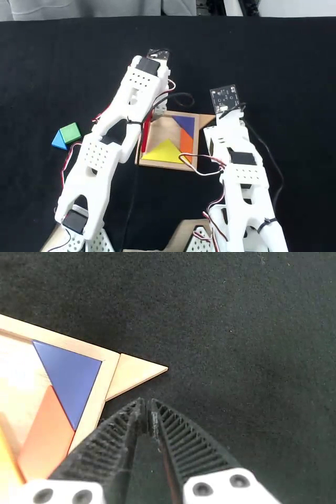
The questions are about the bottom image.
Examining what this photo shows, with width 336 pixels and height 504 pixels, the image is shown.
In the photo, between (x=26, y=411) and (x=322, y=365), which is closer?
(x=26, y=411)

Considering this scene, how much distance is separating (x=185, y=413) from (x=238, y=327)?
8.6cm

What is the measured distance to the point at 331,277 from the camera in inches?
9.17

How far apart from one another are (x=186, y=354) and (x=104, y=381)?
0.215ft

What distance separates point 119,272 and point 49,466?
5.89 inches

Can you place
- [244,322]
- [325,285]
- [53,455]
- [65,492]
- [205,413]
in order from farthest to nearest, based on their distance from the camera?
[325,285]
[244,322]
[205,413]
[53,455]
[65,492]

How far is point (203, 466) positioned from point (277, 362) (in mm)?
143

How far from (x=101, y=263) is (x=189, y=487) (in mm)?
180

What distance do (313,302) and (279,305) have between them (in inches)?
1.44

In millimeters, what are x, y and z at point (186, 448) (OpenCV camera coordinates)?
(9, 30, 96)

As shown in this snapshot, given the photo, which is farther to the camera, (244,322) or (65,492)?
(244,322)

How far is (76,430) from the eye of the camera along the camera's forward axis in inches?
5.98

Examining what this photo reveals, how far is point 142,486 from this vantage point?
15.7 centimetres

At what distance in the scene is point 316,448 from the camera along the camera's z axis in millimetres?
186

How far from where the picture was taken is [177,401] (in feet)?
0.574

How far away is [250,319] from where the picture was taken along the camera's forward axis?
20.5cm

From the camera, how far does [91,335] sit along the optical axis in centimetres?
17.6

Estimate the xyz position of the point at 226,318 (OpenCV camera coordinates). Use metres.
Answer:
(0.051, -0.047, 0.201)

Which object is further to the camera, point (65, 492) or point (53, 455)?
point (53, 455)

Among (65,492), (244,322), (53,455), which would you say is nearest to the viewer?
(65,492)

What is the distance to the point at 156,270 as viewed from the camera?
0.655ft

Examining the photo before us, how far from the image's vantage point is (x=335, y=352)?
21.1cm

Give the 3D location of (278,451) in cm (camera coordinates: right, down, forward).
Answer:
(8.6, 5.8, 18.0)
